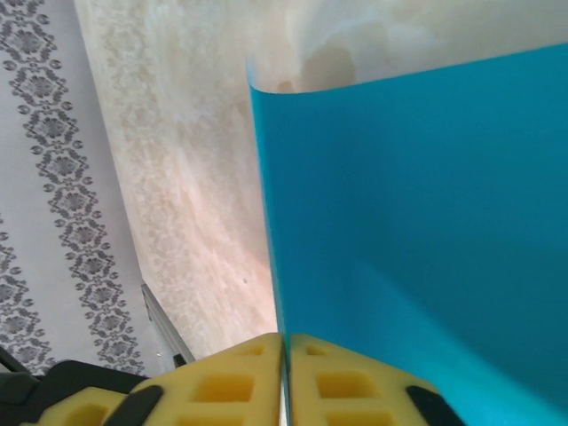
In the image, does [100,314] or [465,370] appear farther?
[100,314]

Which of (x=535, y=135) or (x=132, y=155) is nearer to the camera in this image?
(x=535, y=135)

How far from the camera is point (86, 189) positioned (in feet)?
1.86

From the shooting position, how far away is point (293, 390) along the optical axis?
0.206 ft

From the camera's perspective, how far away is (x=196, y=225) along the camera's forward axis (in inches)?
10.27

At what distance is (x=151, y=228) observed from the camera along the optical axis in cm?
41.8

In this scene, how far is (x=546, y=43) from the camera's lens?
0.201ft

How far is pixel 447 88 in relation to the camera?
7.8 centimetres

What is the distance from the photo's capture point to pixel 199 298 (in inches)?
12.28

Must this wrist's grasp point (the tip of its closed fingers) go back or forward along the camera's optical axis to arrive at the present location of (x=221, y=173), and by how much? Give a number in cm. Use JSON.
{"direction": "forward", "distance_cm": 10.4}

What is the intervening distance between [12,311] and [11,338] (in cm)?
4.9

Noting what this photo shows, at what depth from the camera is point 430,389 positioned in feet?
0.20

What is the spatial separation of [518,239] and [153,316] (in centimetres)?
60.9

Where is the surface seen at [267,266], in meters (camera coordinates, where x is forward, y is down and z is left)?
(0.178, 0.025, 0.009)

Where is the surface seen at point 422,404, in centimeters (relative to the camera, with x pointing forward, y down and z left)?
(5.8, 3.1, -2.3)

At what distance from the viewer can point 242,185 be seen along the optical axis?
178 mm

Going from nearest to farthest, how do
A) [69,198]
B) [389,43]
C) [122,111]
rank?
1. [389,43]
2. [122,111]
3. [69,198]

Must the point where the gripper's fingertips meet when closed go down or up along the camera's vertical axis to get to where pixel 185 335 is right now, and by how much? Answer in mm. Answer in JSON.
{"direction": "down", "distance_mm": 104}

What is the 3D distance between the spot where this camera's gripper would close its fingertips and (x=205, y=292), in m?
0.21

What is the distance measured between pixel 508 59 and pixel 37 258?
0.67 m

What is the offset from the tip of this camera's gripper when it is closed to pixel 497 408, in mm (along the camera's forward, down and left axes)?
(4, 19, -59)

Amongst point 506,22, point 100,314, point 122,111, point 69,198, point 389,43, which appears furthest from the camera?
point 100,314

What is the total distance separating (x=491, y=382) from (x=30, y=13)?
0.65 m

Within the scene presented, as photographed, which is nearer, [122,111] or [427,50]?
[427,50]

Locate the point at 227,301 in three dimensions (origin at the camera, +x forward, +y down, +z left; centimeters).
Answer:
(24.6, 6.0, 4.0)

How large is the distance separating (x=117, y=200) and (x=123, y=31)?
0.35 meters

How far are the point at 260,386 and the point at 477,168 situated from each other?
0.218 feet
